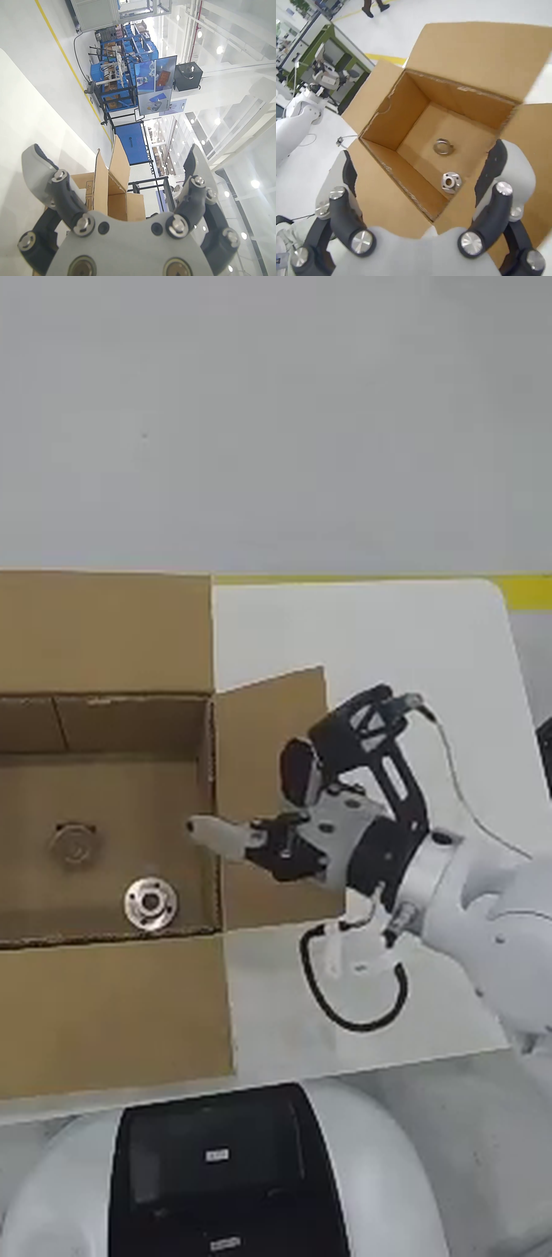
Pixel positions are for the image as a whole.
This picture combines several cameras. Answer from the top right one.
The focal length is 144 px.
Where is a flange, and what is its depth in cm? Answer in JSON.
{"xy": [450, 181], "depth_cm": 37.4}
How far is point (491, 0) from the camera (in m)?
1.44
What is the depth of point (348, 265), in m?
0.05
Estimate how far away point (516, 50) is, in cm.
22.1
